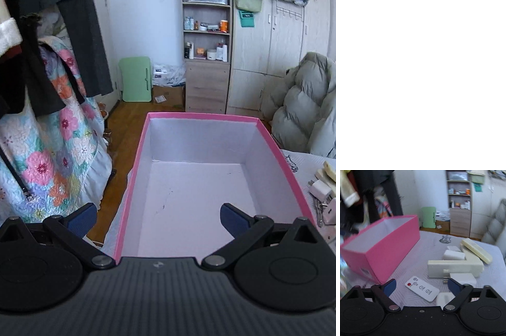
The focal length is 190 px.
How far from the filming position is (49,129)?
0.789 meters

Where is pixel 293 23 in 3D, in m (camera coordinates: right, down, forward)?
(1.281, -1.392, 1.186)

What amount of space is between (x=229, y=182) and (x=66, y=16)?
36.40 inches

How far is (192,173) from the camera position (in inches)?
14.63

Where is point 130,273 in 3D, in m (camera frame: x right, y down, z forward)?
(-0.011, 0.034, 0.054)

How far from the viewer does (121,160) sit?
1536 millimetres

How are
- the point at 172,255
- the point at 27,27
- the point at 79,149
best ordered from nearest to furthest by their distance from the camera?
the point at 172,255 < the point at 27,27 < the point at 79,149

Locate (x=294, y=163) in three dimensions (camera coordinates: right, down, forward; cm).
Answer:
(30.8, -0.8, 39.5)

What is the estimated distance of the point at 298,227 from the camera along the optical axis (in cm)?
7.3

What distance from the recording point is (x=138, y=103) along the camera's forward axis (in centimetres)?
232.8

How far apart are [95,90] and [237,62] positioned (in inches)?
58.40

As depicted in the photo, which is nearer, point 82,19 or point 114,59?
point 82,19

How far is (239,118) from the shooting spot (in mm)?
319

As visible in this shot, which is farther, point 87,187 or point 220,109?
point 220,109

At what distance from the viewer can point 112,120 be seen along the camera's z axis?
2.018m

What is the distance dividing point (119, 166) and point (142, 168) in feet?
4.139

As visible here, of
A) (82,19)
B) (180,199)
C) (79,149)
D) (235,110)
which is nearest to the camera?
(180,199)

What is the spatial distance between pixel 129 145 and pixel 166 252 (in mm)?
1503

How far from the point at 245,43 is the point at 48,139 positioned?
1845 mm

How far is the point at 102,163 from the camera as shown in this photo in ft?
3.817

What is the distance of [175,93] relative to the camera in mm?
2105

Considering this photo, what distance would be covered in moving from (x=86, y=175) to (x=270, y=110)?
4.396ft

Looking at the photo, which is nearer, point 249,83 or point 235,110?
point 249,83
